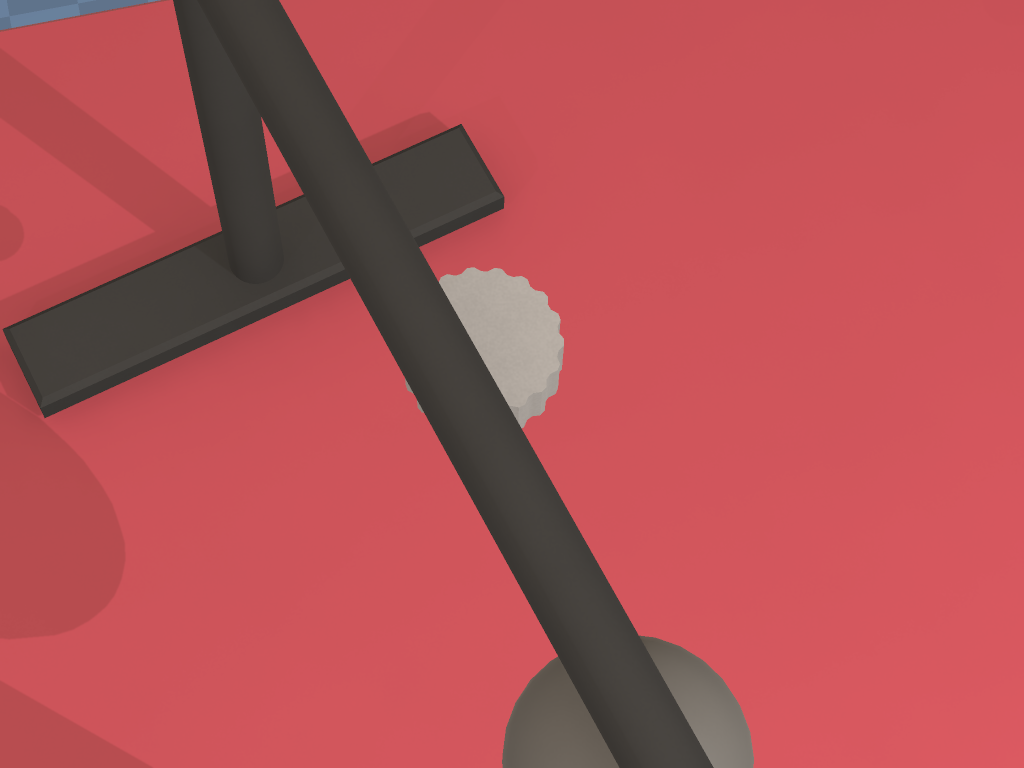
Please tell me the depth of the point at (x=988, y=617) as seen from the camera. Round it. Reply in plain English.
=> In this image, the depth of the point at (x=988, y=617) is roughly 71 cm.
Depth difference? the point at (x=18, y=20) vs. the point at (x=503, y=363). Round it. Reply in plain English.
=> Subtracting the depth of the point at (x=503, y=363) from that of the point at (x=18, y=20) gives 118 cm.
From where this photo was taken, how far away is the point at (x=754, y=734)? Round it. Reply in plain English.
=> The photo places the point at (x=754, y=734) at a depth of 69 cm.
At what distance from the camera does the point at (x=574, y=355) appear? Round it. Reply in plain English.
=> Looking through the camera, the point at (x=574, y=355) is about 74 cm away.
What's the camera depth reading for the point at (x=504, y=574)? Round it. Reply in plain English.
=> In camera coordinates, the point at (x=504, y=574) has a depth of 71 cm.
What is the direct line distance between the point at (x=504, y=574) and the point at (x=988, y=617)? Round it. Reply in plain English.
=> The actual distance between the point at (x=504, y=574) and the point at (x=988, y=617) is close to 15 cm.
